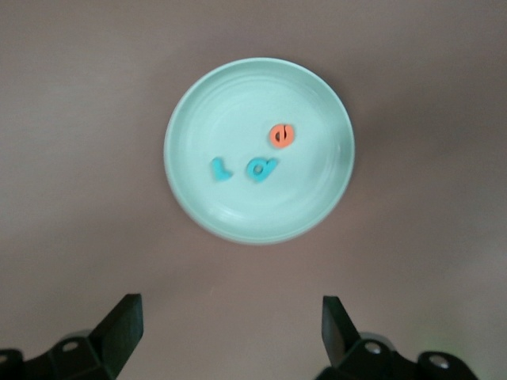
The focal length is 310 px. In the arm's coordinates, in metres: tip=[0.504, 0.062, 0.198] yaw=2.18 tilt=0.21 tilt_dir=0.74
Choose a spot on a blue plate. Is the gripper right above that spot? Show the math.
Blue plate: at (254, 191)
Spot straight below the gripper: (239, 186)
Offset right in the picture ≈ 0.018 m
Offset up in the picture ≈ -0.007 m
Picture right, in the arm's axes = (cos(yaw), sin(yaw)) = (cos(2.18), sin(2.18)) = (-0.572, 0.820)
Picture up, in the arm's axes = (-sin(yaw), cos(yaw)) = (-0.820, -0.572)
Move = offset right × picture right + offset up × picture up = 0.018 × (-0.572, 0.820) + (-0.007) × (-0.820, -0.572) = (-0.005, 0.019) m
Goal = tip + move = (0.504, 0.062) + (-0.005, 0.019) = (0.499, 0.081) m
Distance to move = √((-0.005)² + 0.019²) = 0.01965 m
Lined up (within 0.02 m)? 0.01965 < 0.02, so yes
